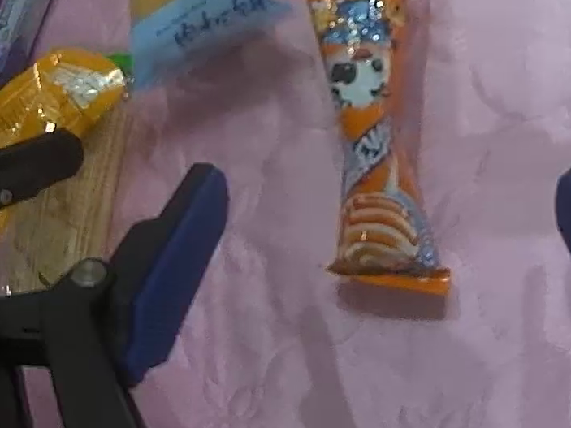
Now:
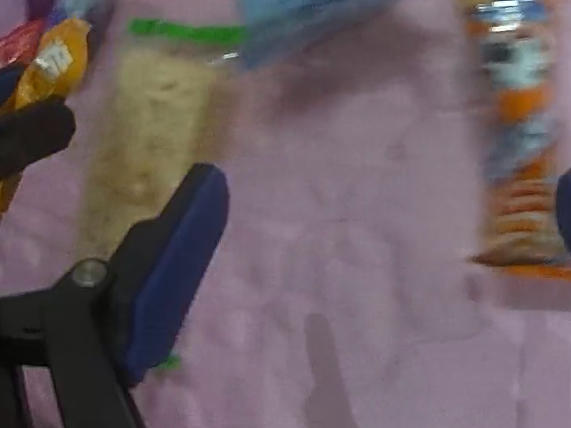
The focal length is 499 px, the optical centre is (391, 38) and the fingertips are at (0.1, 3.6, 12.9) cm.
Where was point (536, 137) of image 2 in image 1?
[372, 152]
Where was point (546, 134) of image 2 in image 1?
[380, 149]
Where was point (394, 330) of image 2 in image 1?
[271, 334]
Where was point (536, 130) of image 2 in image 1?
[373, 145]
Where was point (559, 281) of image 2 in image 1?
[412, 290]
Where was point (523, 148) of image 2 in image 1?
[362, 163]
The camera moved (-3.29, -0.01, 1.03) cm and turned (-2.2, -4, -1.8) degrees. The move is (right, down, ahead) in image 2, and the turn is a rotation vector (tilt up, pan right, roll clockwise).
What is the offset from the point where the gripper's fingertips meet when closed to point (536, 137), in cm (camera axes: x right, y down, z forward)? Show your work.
Same point in image 1: (372, 152)
Lens distortion: small
Corrected for the turn = (372, 152) rotated by (2.2, 4, 1.8) degrees = (404, 132)
Shift in x = 404 − 536 = -132 px
Pixels from centre = 404 − 391 = 13 px
Depth = (focal length × move right − pixels from centre × move ahead) ÷ shift = (499 × (-3.29) − 13 × 1.03) ÷ (-132) = (-1641.71 − 13.39) ÷ (-132) = -1655.1 ÷ (-132) = 12.5 cm
Right of the camera ≈ 3.8 cm
Down from the camera ≈ 2.6 cm
Offset = (right, down, depth) − fingertips = (3.8, 2.6, 12.5) − (0.1, 3.6, 12.9) = (3.7, -1.0, -0.4) cm
Is that point where the fingertips would close? maybe
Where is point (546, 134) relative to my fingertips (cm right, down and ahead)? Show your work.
Same point in image 1: (380, 149)
Lens distortion: small
Corrected for the turn = (380, 149) rotated by (2.2, 4, 1.8) degrees = (412, 129)
Shift in x = 412 − 546 = -134 px
Pixels from centre = 412 − 391 = 21 px
Depth = (focal length × move right − pixels from centre × move ahead) ÷ shift = (499 × (-3.29) − 21 × 1.03) ÷ (-134) = (-1641.71 − 21.63) ÷ (-134) = -1663.34 ÷ (-134) = 12.4 cm
Right of the camera ≈ 4.0 cm
Down from the camera ≈ 2.5 cm
Offset = (right, down, depth) − fingertips = (4.0, 2.5, 12.4) − (0.1, 3.6, 12.9) = (3.9, -1.1, -0.5) cm
Is that point where the fingertips would close? maybe
